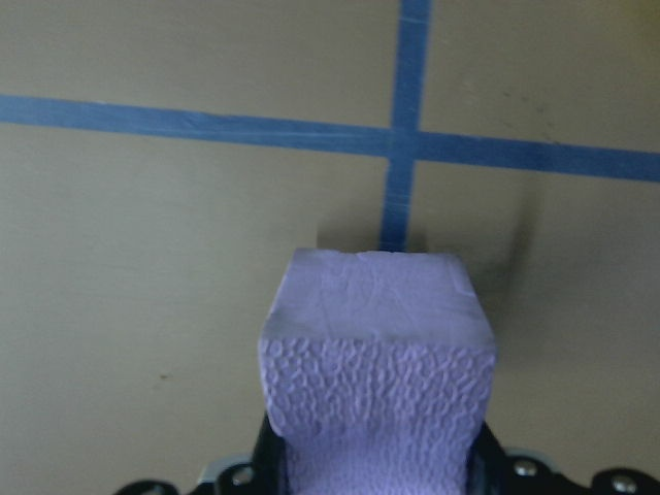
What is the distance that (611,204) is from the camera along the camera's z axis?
171mm

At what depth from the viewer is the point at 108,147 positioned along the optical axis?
0.180 metres

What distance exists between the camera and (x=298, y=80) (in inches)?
6.52

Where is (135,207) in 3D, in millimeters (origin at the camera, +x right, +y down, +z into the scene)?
(-78, -15, 187)

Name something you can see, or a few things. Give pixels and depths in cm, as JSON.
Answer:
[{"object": "block", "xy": [376, 352], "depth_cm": 11.9}]

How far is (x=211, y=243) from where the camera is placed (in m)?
0.189

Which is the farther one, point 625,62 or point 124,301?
point 124,301

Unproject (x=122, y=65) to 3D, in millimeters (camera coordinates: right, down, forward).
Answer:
(-75, -64, 169)

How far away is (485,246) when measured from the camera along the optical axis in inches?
7.11

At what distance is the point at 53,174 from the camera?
18.5 cm

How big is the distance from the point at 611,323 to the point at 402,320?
11.0 cm

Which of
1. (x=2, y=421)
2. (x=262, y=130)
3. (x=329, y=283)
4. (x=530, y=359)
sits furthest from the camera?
(x=2, y=421)

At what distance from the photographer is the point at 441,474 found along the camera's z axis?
13.1 cm

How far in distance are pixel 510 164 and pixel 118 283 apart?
0.532 ft

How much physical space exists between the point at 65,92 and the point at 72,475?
18.7cm

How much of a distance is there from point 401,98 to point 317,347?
0.093 meters

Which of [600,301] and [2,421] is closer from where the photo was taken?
[600,301]

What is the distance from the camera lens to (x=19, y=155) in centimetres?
18.4
